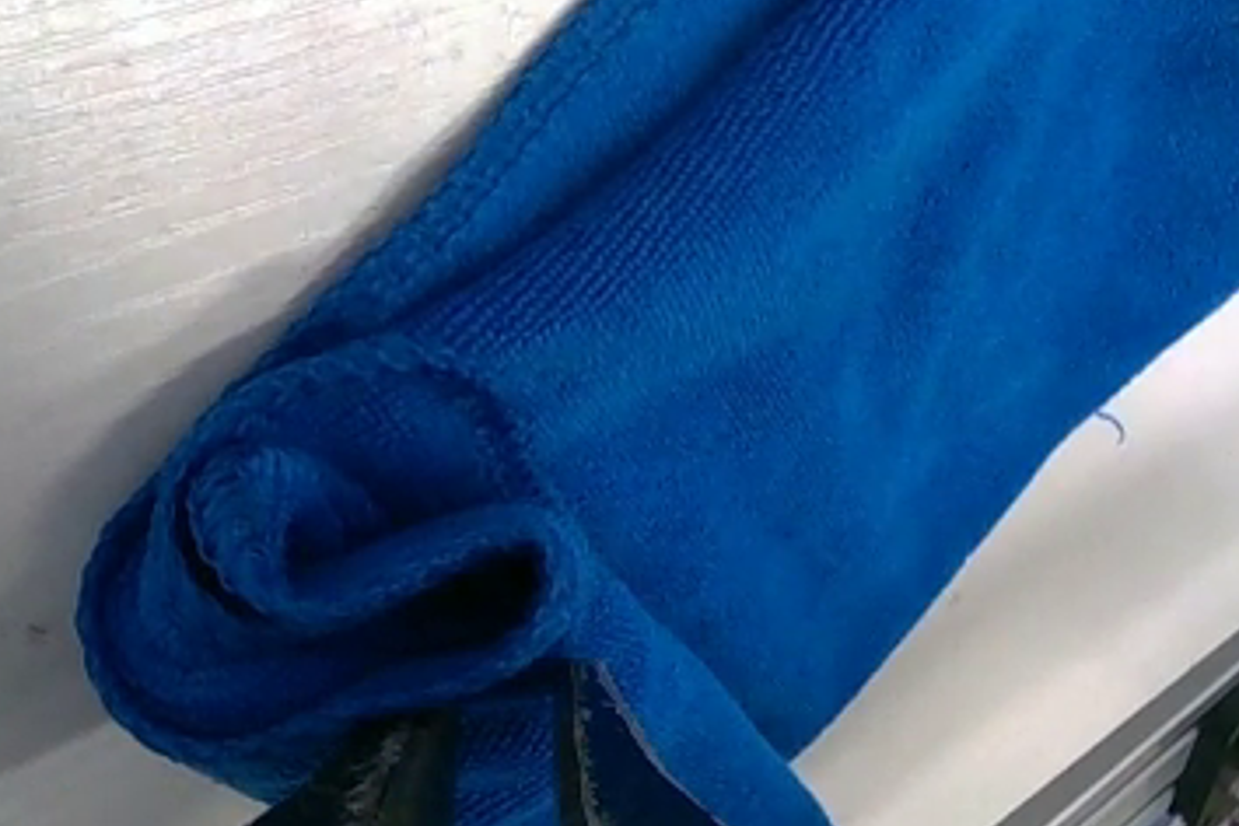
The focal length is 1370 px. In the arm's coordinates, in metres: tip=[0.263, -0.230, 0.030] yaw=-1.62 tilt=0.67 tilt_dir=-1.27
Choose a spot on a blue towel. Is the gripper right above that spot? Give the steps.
Blue towel: at (922, 120)
Going straight down, the gripper lands at: (507, 670)
Error right in the image ≈ 0.072 m
Error up in the image ≈ 0.042 m
Image right, in the arm's axes = (cos(yaw), sin(yaw)) = (cos(-1.62), sin(-1.62)) = (-0.049, -0.999)
Image up, in the arm's axes = (-sin(yaw), cos(yaw)) = (0.999, -0.049)
Move = error right × image right + error up × image up = 0.072 × (-0.049, -0.999) + 0.042 × (0.999, -0.049) = (0.038, -0.074) m
New position = tip + move = (0.263, -0.230) + (0.038, -0.074) = (0.301, -0.304) m
Distance to move = √(0.038² + (-0.074)²) = 0.083 m
Lined up (within 0.02 m)? 0.083 ≥ 0.02, so no
